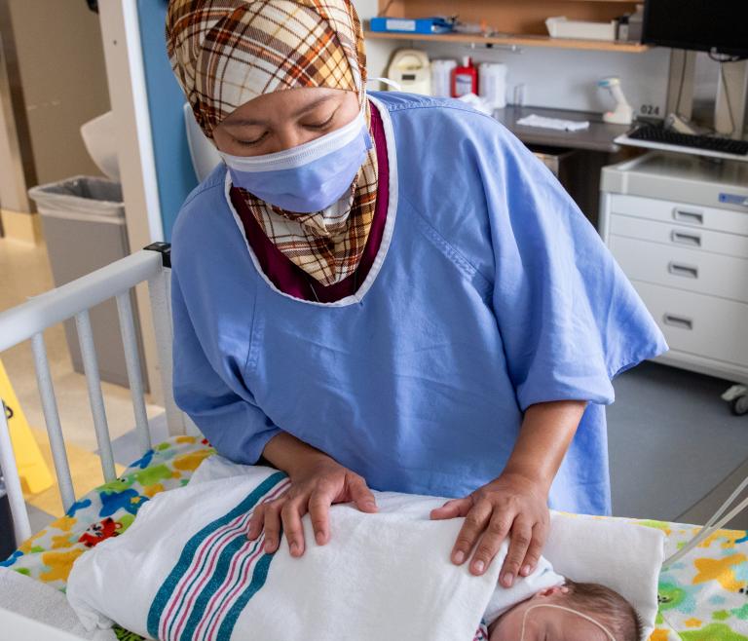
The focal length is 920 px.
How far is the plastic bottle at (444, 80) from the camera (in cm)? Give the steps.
Edges: (443, 59), (443, 97)
Physical size ≈ 16.2 cm
Size in pixels = 97 − 59 = 38 px
Depth = focal length × physical size ÷ size in pixels = 920 × 16.2 ÷ 38 = 392.2 cm
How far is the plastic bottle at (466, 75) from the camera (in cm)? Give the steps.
Edges: (464, 57), (464, 95)
Physical size ≈ 16.0 cm
Size in pixels = 95 − 57 = 38 px
Depth = focal length × physical size ÷ size in pixels = 920 × 16.0 ÷ 38 = 387.4 cm
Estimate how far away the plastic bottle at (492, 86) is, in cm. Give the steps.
Edges: (493, 62), (492, 109)
Physical size ≈ 19.2 cm
Size in pixels = √((493 − 492)² + (109 − 62)²) = 47 px
Depth = focal length × physical size ÷ size in pixels = 920 × 19.2 ÷ 47 = 375.8 cm
